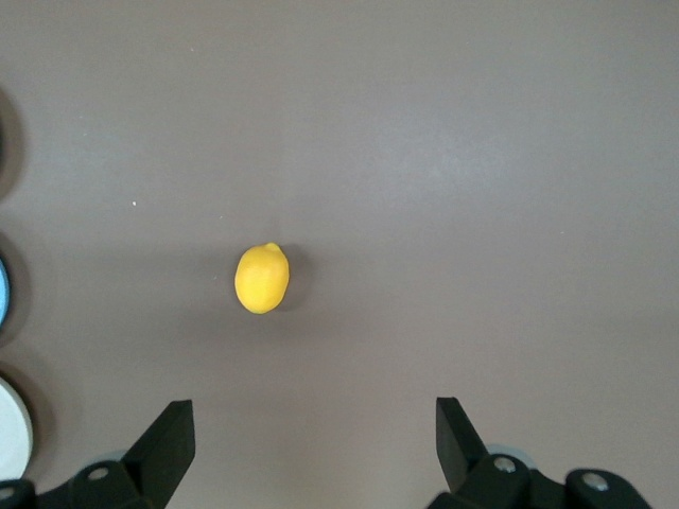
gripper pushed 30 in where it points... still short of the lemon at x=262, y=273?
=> nope
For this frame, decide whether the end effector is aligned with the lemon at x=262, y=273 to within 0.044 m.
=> nope
